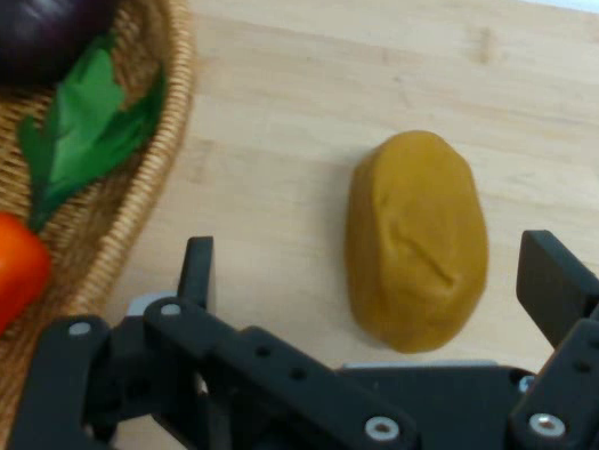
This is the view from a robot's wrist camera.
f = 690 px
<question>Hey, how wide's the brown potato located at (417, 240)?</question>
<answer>6.3 centimeters</answer>
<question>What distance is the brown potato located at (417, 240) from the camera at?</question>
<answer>27.6 centimeters</answer>
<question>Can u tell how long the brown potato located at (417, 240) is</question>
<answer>9.6 centimeters</answer>
